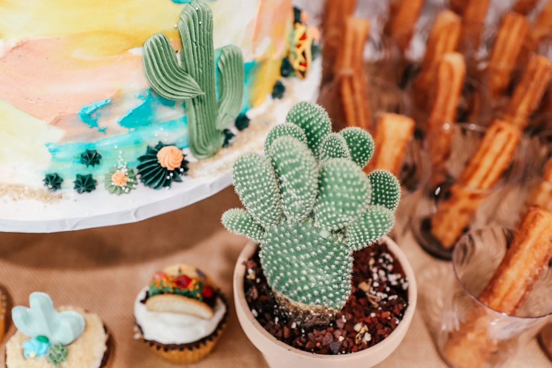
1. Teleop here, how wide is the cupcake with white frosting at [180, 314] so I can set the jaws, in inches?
1.9 inches
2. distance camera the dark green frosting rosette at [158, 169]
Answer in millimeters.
385 millimeters
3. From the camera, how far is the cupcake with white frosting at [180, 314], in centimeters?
39.4 centimeters
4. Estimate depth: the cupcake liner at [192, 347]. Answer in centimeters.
39.3 centimeters
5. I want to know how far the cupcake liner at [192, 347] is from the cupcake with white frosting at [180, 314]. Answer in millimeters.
18 millimeters
